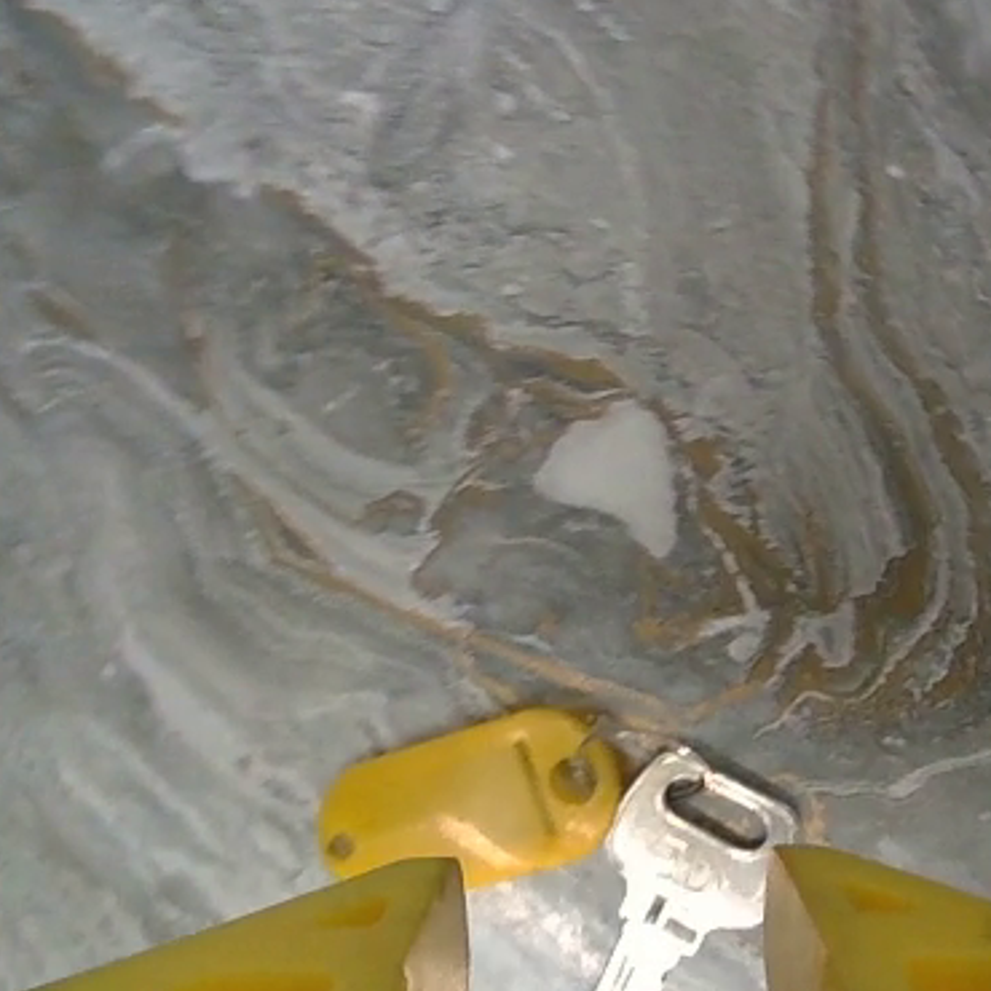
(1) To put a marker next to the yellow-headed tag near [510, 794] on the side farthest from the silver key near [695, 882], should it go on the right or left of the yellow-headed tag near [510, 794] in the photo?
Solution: Left.
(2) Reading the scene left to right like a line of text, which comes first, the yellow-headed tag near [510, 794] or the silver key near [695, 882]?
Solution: The yellow-headed tag.
